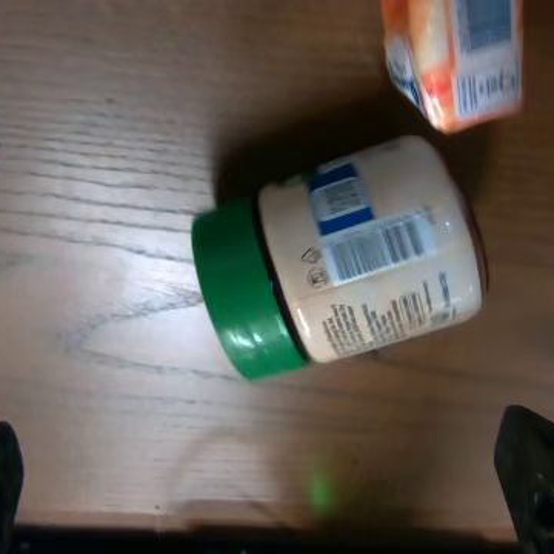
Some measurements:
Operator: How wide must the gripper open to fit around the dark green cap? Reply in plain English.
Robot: Side to side, the width of the dark green cap is about 2.1 cm.
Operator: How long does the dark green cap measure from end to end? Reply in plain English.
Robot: A ruler laid along the dark green cap would read about 5.5 cm.
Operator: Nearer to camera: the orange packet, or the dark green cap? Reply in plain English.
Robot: Looking at the orange packet and the dark green cap, what sits nearer the lens is the orange packet.
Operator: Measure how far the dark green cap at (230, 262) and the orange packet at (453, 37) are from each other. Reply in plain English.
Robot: Measured in 3D, the distance from the dark green cap at (230, 262) to the orange packet at (453, 37) is 8.4 cm.
